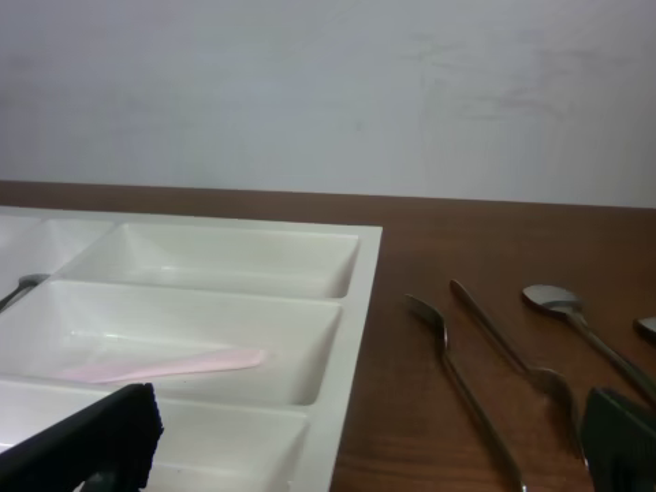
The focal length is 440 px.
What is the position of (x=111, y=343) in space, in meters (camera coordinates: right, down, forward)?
(-0.176, 0.080, 0.377)

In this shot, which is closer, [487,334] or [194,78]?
[487,334]

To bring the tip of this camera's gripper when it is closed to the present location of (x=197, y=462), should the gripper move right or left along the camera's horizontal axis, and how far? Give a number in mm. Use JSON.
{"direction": "left", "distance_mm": 84}

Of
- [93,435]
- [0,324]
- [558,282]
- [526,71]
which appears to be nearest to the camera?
[93,435]

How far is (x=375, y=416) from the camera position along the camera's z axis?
0.297 metres

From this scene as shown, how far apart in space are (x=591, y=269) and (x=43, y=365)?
1.645 ft

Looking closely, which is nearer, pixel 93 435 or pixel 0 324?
pixel 93 435

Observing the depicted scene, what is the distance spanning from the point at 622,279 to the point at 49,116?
75.7cm

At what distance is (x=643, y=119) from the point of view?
0.494m

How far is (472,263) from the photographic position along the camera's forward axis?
459mm

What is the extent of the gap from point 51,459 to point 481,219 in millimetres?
534

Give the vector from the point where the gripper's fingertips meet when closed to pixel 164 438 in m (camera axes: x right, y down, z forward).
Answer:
(-0.102, 0.077, 0.171)

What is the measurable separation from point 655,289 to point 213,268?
437mm

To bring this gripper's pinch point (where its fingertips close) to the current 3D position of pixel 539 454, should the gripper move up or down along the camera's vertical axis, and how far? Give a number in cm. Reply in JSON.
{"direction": "down", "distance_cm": 9.5}

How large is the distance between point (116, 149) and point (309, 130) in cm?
28.7

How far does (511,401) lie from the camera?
300 mm

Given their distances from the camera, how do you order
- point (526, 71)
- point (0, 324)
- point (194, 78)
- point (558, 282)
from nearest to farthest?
point (0, 324), point (558, 282), point (526, 71), point (194, 78)

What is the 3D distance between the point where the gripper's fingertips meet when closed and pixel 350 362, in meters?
0.180

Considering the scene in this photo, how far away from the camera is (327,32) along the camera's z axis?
52.3 cm

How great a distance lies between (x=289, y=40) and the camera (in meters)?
0.537

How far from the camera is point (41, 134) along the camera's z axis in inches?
26.48

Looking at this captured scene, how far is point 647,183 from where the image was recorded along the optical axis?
20.88 inches

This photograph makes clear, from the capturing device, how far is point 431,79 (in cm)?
52.4

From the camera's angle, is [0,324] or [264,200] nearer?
[0,324]

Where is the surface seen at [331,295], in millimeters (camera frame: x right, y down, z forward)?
(4, 47, 420)

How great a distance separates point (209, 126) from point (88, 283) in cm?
31.2

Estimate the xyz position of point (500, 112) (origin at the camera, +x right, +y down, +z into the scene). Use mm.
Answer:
(212, -163, 525)
